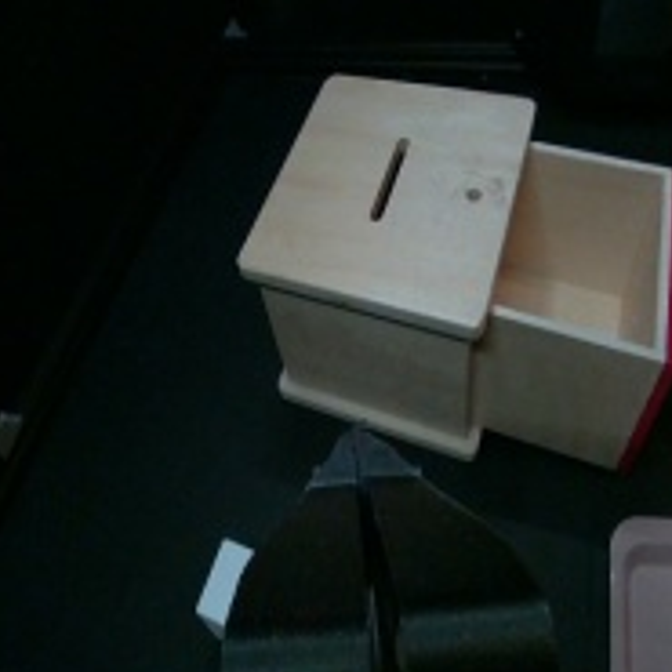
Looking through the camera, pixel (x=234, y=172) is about 23.1 in away.
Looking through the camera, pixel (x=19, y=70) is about 17.3 in away.
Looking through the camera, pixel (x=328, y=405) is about 16.3 in away.
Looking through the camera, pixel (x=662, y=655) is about 11.8 in away.
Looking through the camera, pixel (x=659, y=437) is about 14.4 in away.
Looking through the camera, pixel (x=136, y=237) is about 21.9 in away.
